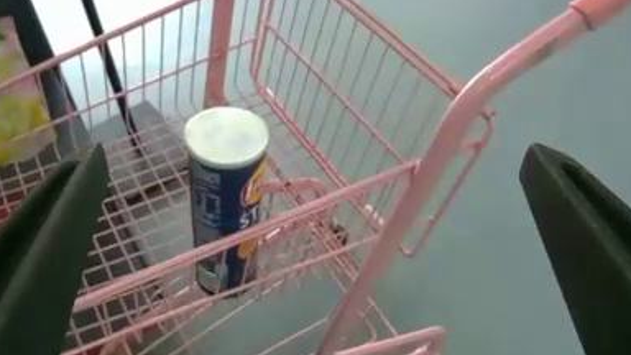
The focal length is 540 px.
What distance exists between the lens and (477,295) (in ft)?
4.197

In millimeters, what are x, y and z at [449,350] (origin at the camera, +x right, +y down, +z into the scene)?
(284, 374, 1192)

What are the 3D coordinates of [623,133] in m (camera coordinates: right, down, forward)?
(0.874, -0.124, 1.630)

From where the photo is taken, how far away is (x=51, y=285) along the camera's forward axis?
9.0cm

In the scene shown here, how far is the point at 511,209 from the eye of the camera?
143.4cm

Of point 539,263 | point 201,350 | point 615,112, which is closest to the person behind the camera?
point 201,350

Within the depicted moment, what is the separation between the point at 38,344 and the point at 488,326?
1.264m

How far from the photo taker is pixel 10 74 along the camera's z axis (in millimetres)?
702

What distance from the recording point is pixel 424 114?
162.2 centimetres

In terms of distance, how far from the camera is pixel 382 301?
124.6 cm

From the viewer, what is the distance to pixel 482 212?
4.658 feet

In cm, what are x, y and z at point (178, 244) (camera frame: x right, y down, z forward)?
(-31.9, 15.5, 123.0)

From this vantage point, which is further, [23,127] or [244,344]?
[244,344]

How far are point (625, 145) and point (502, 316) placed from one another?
2.290 feet

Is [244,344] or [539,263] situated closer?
[244,344]

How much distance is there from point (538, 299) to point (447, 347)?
0.255m

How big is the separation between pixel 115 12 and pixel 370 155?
1048 millimetres

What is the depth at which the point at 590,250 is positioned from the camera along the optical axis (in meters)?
0.099

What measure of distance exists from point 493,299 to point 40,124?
1.019 meters

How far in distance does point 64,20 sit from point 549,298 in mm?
1665

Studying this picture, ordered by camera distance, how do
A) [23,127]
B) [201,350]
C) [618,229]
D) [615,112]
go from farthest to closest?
[615,112]
[201,350]
[23,127]
[618,229]

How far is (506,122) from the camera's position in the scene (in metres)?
1.615
